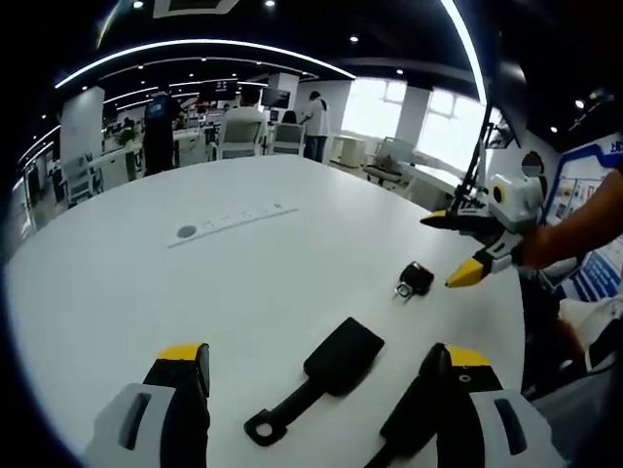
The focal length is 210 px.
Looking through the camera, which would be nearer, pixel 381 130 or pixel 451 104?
pixel 451 104

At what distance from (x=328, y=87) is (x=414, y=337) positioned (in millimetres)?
6475

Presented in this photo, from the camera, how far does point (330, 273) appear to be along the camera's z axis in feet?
1.033

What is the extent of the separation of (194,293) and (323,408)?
0.210 m

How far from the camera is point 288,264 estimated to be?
1.035 ft

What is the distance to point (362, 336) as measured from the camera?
7.65 inches

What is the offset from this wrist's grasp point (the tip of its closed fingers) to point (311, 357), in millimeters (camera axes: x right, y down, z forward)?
(-13, 40, 59)

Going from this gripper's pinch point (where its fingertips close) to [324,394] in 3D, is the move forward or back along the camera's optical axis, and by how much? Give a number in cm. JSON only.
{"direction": "forward", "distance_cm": 5.0}

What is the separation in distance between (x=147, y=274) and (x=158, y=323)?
10.2 cm

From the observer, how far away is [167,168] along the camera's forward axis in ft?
6.044

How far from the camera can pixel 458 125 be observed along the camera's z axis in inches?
113.50

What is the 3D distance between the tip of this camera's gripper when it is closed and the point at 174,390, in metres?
0.088

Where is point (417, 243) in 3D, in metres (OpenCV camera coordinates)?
(0.227, -0.019, 0.448)

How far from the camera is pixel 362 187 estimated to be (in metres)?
0.731

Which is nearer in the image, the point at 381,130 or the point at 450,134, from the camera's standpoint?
the point at 450,134

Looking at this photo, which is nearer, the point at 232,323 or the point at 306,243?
the point at 232,323

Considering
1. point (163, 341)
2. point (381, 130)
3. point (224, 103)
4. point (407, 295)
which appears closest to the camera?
point (163, 341)

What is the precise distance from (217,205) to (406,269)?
430mm

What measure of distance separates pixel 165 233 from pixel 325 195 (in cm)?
43.6

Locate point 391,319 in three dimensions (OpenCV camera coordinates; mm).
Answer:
(96, 92, 257)

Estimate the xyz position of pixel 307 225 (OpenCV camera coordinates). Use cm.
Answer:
(-2.8, -5.3, 42.4)

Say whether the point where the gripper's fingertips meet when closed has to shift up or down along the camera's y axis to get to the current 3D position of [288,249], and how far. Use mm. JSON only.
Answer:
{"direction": "up", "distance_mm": 62}

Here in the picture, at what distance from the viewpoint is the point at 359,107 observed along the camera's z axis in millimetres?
4256

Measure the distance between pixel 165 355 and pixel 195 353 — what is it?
0.055ft

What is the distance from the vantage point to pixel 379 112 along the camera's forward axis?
3.992 meters

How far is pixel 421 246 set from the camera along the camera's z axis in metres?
0.439

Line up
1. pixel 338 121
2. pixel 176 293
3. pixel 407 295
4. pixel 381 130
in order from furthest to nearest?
pixel 338 121 → pixel 381 130 → pixel 407 295 → pixel 176 293
